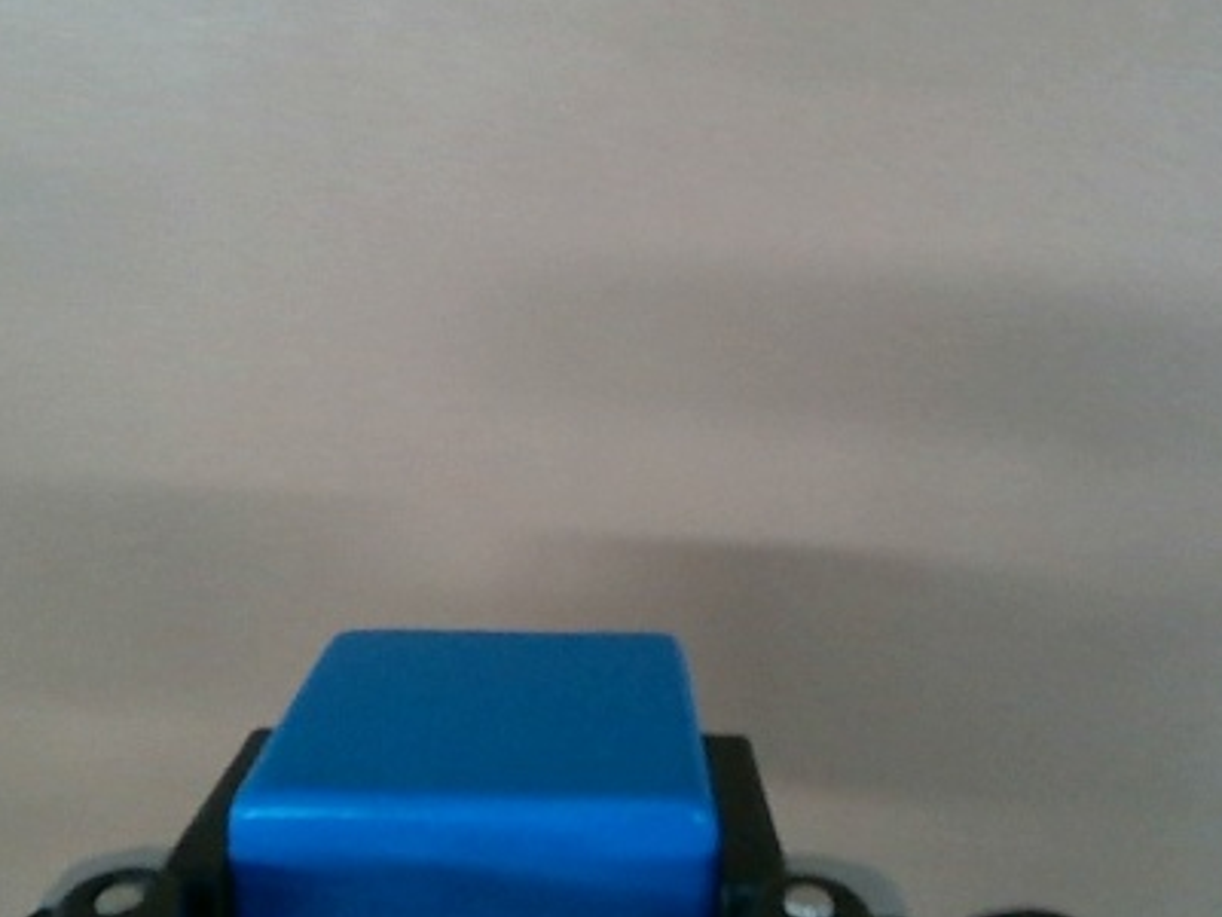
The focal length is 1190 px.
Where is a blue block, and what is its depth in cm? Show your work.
Pixel: (471, 900)
Opposite edges: (230, 865), (716, 865)
Span in pixels = 716 - 230 = 486 px
Real span ≈ 5.0 cm
Distance = focal length · real span / span in pixels = 1190 · 5.0 / 486 = 12.2 cm
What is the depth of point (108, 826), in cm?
28.4
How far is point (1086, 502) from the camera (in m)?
0.258
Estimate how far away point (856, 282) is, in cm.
25.0
